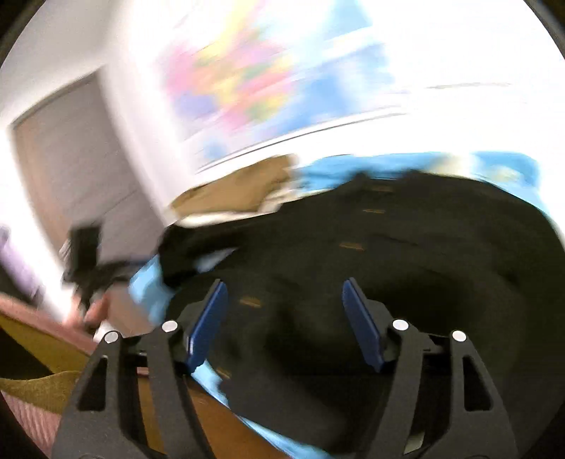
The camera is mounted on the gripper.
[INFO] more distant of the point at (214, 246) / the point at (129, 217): point at (129, 217)
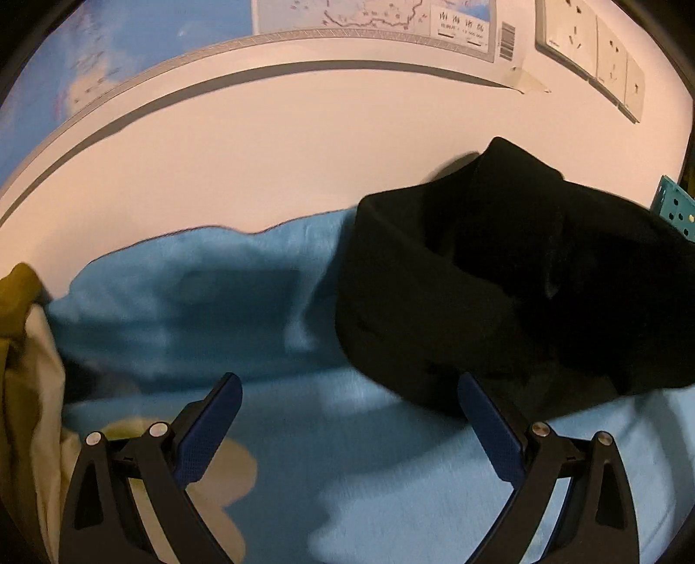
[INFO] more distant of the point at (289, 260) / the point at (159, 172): point at (289, 260)
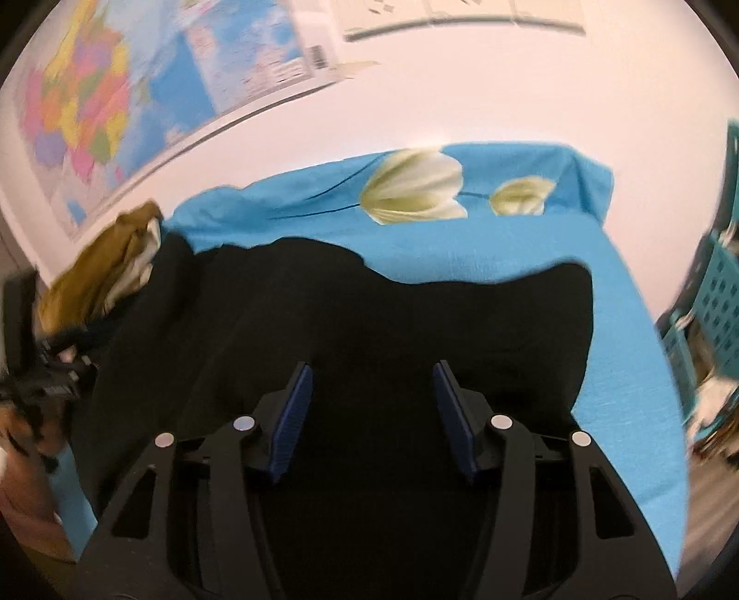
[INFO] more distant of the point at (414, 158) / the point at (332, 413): point at (414, 158)
